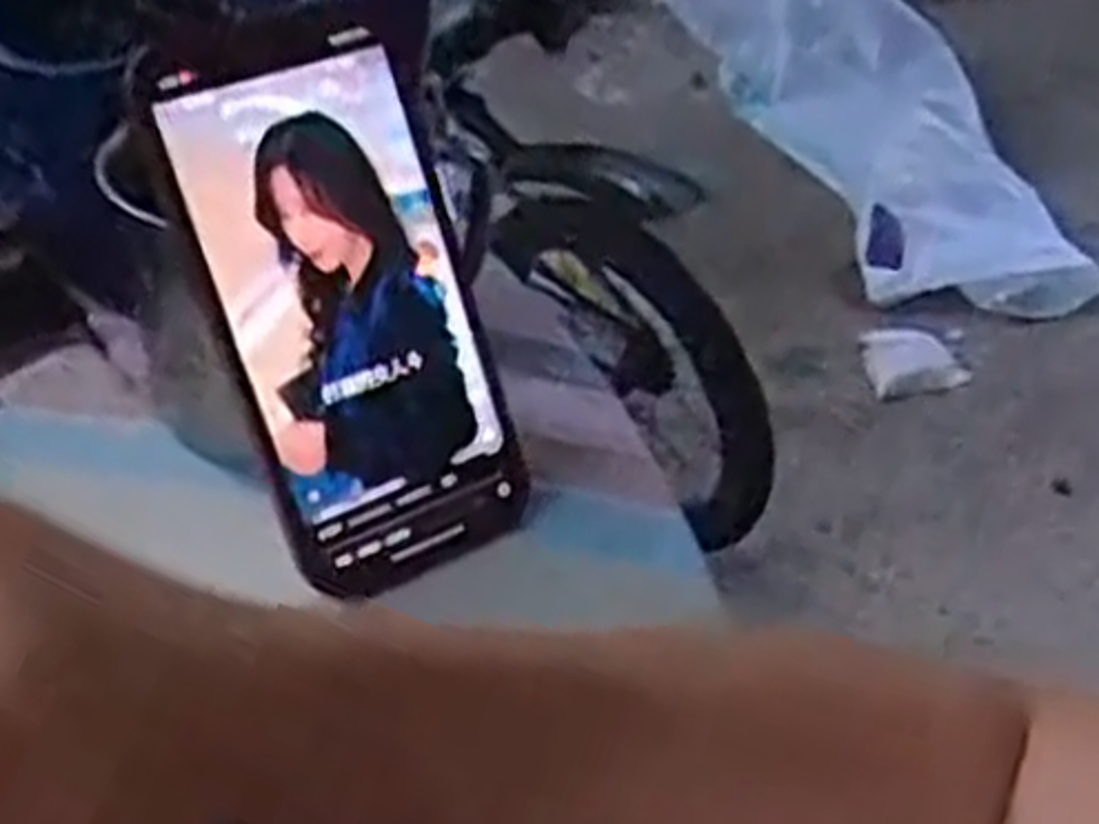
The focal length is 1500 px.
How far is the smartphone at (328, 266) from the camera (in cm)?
42.7
